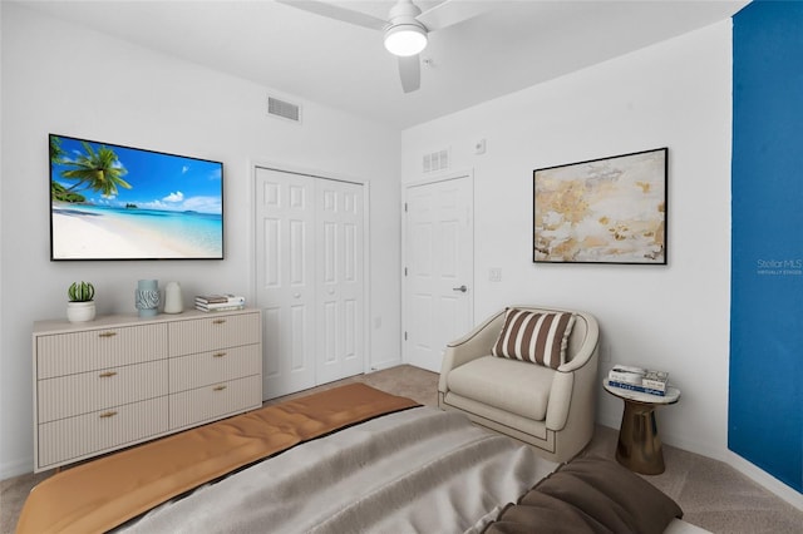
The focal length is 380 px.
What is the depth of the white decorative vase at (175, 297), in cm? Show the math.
Opposite edges: (173, 281), (173, 314)
Actual size ≈ 23.5 cm
Size in pixels = 314 − 281 = 33 px
Depth = focal length × actual size / size in pixels = 380 × 23.5 / 33 = 270.6 cm
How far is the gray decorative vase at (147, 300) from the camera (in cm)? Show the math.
Opposite edges: (147, 279), (147, 317)
Actual size ≈ 25.3 cm
Size in pixels = 317 − 279 = 38 px
Depth = focal length × actual size / size in pixels = 380 × 25.3 / 38 = 253.0 cm
